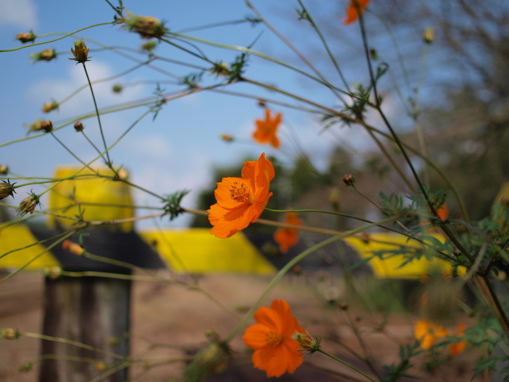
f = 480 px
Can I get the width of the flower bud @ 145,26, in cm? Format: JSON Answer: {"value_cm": 1.2}
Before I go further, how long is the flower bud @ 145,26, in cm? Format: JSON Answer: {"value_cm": 2.6}
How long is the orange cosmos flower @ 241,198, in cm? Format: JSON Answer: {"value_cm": 5.3}
